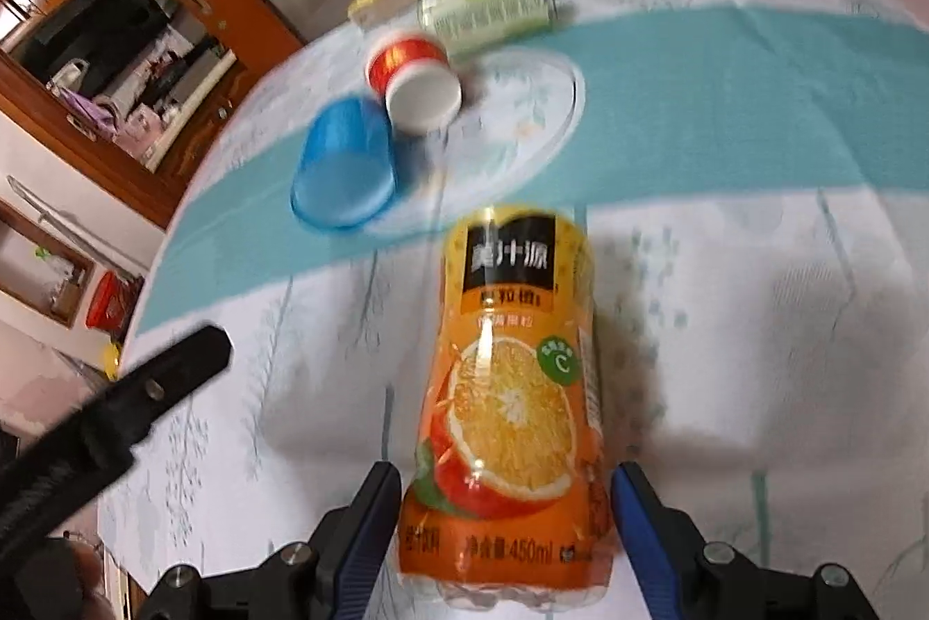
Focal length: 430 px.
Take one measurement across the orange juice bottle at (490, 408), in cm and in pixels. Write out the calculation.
Real size ≈ 5.0 cm
Opposite edges: (423, 408), (599, 408)
Size in pixels = 599 - 423 = 176 px
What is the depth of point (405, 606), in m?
0.166
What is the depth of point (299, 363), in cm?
24.4
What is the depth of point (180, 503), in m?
0.255
